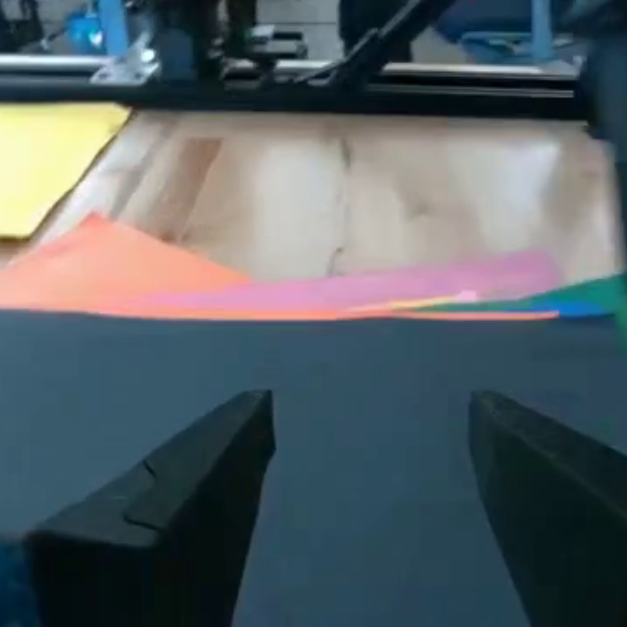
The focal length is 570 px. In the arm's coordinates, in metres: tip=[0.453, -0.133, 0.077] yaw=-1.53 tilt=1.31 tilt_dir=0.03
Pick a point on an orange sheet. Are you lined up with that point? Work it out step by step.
Orange sheet: pixel (105, 267)
Spot straight below the gripper: (340, 621)
Offset right in the image ≈ -0.118 m
Offset up in the image ≈ 0.178 m
Image right, in the arm's axes = (cos(yaw), sin(yaw)) = (cos(-1.53), sin(-1.53)) = (0.041, -0.999)
Image up, in the arm's axes = (-sin(yaw), cos(yaw)) = (0.999, 0.041)
Move = offset right * image right + offset up * image up = -0.118 * (0.041, -0.999) + 0.178 * (0.999, 0.041) = (0.173, 0.125) m
Goal = tip + move = (0.453, -0.133) + (0.173, 0.125) = (0.626, -0.008) m
Distance to move = sqrt(0.173^2 + 0.125^2) = 0.213 m
Lined up (within 0.02 m)? 0.213 >= 0.02, so no
